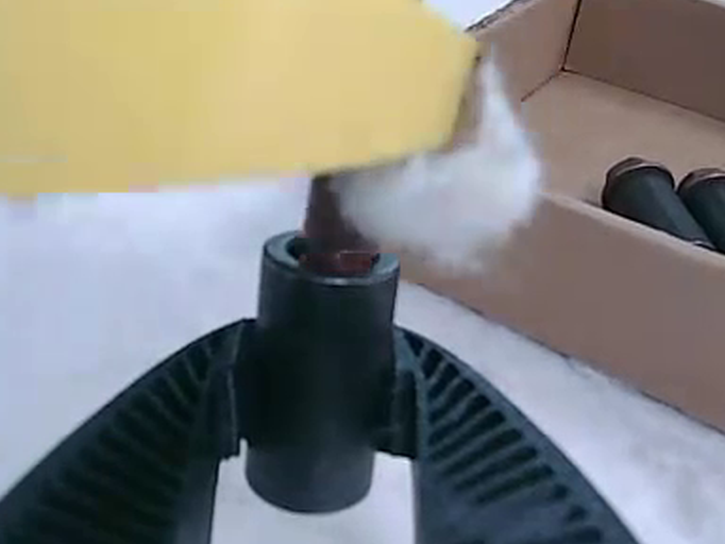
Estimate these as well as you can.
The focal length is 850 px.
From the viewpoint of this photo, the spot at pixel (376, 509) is 6.7 inches away.
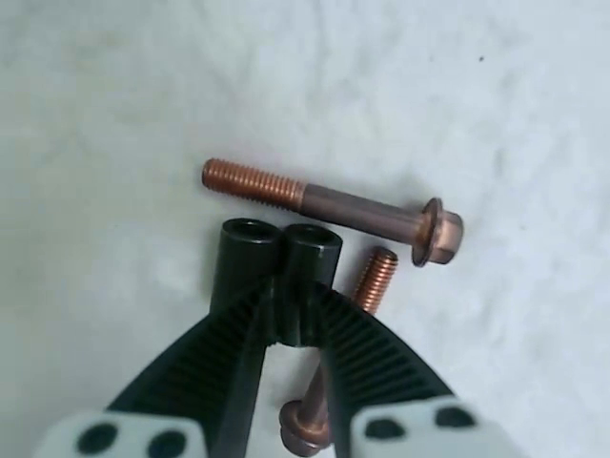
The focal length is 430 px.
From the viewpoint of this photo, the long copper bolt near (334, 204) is 4.8 inches away.
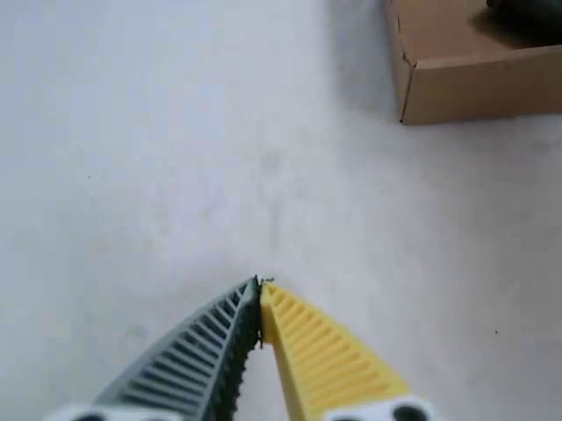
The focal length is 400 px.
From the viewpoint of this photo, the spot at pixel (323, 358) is 3.6 inches away.
